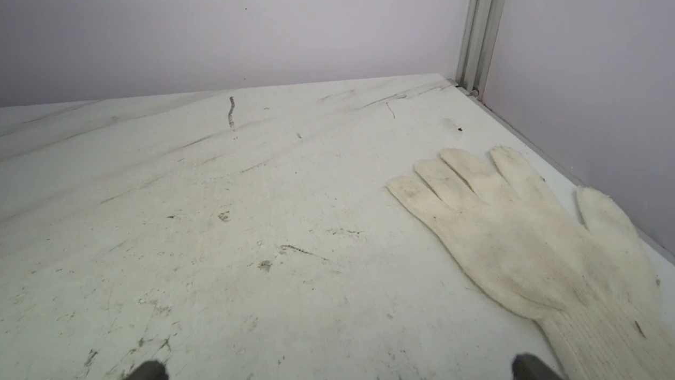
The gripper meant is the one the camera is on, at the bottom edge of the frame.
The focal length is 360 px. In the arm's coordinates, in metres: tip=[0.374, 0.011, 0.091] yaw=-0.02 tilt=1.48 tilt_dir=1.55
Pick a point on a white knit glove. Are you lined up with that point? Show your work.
White knit glove: pixel (533, 248)
Spot straight below the gripper: below the image
Gap right in the image ≈ 0.132 m
Gap up in the image ≈ 0.119 m
Image right, in the arm's axes = (cos(yaw), sin(yaw)) = (cos(-0.02), sin(-0.02)) = (1.000, -0.020)
Image up, in the arm's axes = (-sin(yaw), cos(yaw)) = (0.020, 1.000)
Move = gap right · image right + gap up · image up = 0.132 · (1.000, -0.020) + 0.119 · (0.020, 1.000) = (0.134, 0.116) m
Goal = tip + move = (0.374, 0.011) + (0.134, 0.116) = (0.508, 0.127) m
Distance to move = √(0.134² + 0.116²) = 0.177 m
Lined up (within 0.02 m)? 0.177 ≥ 0.02, so no
